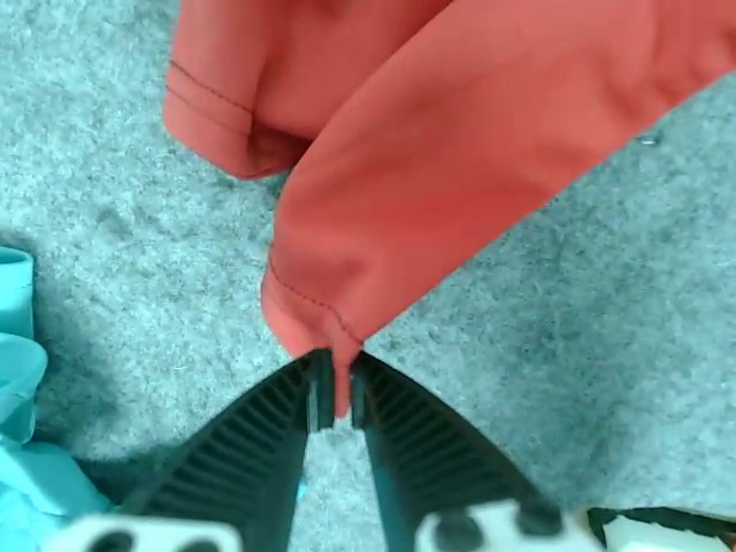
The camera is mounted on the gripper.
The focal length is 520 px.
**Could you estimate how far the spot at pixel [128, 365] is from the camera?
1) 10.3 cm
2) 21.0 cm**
2

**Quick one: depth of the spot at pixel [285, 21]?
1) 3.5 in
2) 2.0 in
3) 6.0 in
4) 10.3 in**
3

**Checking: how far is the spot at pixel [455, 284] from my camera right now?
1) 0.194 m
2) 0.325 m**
1

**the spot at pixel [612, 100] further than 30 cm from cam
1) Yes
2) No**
2

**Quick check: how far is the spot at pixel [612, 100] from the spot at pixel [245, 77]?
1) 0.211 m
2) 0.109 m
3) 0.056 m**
2

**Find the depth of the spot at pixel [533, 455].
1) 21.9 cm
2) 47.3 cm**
1

